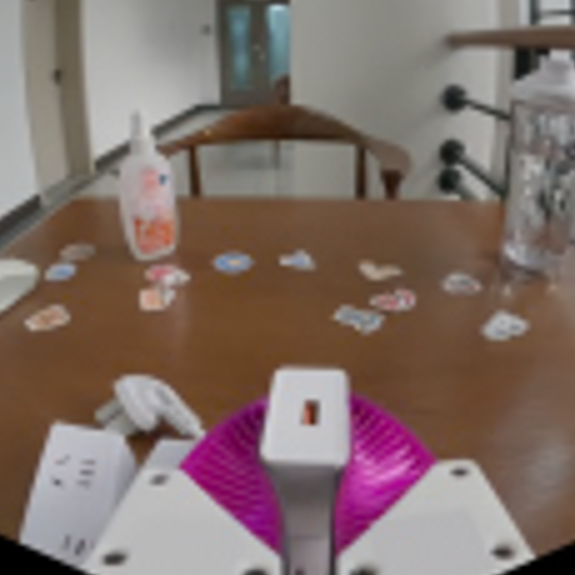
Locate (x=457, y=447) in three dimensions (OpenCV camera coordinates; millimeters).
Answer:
(95, 94, 225)

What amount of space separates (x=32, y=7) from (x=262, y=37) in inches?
180.38

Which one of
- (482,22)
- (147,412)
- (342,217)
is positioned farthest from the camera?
(482,22)

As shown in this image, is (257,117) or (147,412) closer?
(147,412)

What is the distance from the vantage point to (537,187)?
1.106 ft

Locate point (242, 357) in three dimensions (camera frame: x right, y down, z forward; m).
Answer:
(-0.032, 0.050, 0.306)

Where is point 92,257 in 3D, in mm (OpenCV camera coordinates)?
(-213, -27, 445)

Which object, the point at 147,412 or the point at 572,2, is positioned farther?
the point at 572,2

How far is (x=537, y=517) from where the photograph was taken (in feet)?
0.57

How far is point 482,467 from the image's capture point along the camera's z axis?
0.688 feet

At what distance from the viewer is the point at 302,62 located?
1395 millimetres

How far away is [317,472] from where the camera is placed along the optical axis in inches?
4.46

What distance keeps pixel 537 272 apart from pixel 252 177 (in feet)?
10.93

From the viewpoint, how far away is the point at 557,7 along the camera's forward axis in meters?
3.92

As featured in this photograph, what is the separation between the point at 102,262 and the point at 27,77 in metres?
3.24

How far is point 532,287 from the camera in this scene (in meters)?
0.37

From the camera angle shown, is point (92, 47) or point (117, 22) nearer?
point (92, 47)

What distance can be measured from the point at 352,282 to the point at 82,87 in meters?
3.69

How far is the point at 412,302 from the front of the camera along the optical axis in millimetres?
363

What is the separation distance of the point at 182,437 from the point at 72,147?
3.91m

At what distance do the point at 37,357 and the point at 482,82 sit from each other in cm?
151.9

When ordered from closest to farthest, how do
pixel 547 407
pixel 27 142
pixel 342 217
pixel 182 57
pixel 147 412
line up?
pixel 147 412 → pixel 547 407 → pixel 342 217 → pixel 27 142 → pixel 182 57

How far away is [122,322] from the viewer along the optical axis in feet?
1.11
